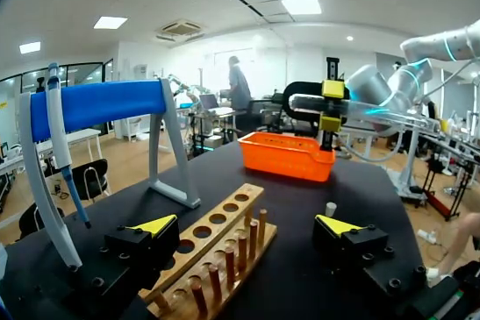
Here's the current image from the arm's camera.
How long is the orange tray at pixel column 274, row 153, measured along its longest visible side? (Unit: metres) 0.276 metres.
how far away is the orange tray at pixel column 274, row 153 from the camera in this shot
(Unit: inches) 20.9 inches.
